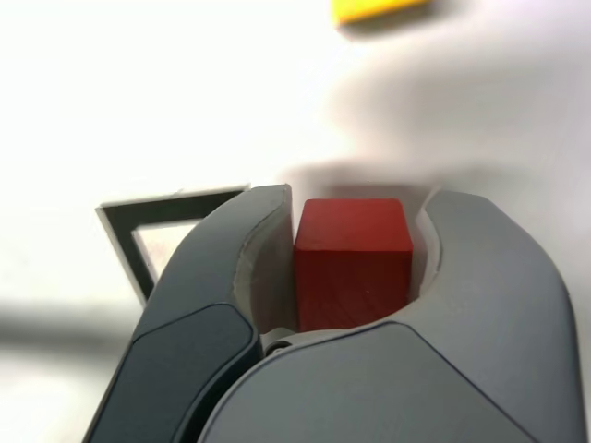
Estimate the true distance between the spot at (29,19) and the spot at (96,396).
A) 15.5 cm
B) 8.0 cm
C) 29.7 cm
C

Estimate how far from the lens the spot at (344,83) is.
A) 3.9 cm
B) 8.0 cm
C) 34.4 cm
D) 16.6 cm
D

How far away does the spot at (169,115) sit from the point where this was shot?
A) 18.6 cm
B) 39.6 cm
A

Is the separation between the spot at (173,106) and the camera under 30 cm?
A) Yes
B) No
A

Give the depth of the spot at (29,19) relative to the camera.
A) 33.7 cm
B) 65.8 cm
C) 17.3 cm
C

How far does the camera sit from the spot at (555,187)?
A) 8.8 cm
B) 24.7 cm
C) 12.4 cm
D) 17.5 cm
D

